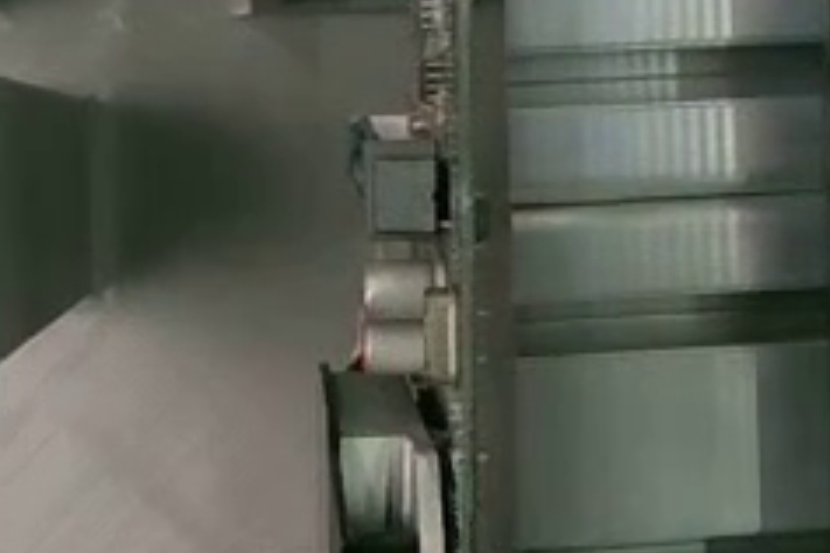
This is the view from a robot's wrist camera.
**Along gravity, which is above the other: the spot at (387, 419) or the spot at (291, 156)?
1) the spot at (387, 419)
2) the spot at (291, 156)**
1) the spot at (387, 419)

